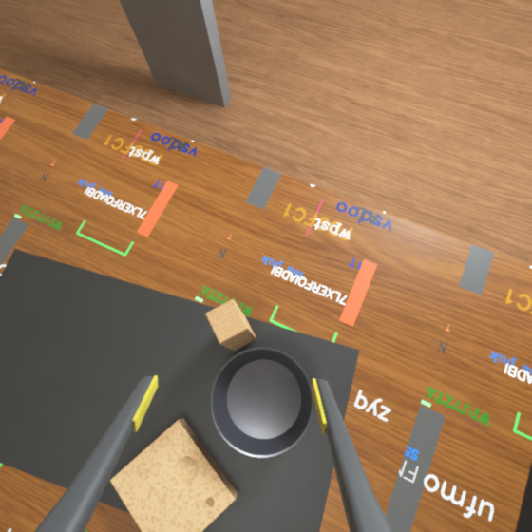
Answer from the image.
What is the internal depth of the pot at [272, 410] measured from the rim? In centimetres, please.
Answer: 3.5 cm
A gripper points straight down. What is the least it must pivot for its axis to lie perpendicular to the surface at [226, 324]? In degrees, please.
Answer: 0 degrees
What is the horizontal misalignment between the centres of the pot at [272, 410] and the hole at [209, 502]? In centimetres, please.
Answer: 11.6 cm
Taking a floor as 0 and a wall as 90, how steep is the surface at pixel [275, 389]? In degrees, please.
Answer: 0 degrees
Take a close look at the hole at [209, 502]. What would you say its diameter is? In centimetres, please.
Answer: 1.0 cm
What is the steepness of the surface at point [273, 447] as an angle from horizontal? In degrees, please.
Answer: 75 degrees
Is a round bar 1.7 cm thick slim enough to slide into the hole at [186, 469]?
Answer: yes
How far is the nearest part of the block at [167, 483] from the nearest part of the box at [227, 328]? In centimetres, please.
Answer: 9.6 cm
